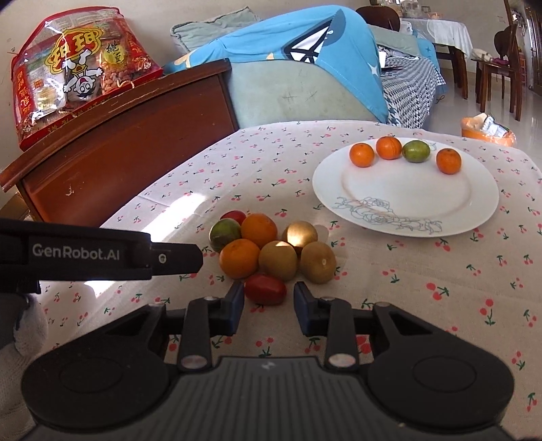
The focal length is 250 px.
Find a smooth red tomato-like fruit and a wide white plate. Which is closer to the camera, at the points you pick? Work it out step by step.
Smooth red tomato-like fruit: pixel (265, 289), depth ≈ 16.6 cm
Wide white plate: pixel (406, 190), depth ≈ 22.4 cm
Comparison: 16.6 < 22.4
Closer to the camera: smooth red tomato-like fruit
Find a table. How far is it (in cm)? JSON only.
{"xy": [423, 288], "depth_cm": 14.2}
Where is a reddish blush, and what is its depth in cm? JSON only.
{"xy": [234, 215], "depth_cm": 24.1}
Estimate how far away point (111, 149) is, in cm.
34.0
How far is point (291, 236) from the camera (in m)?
0.192
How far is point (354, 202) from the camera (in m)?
0.222
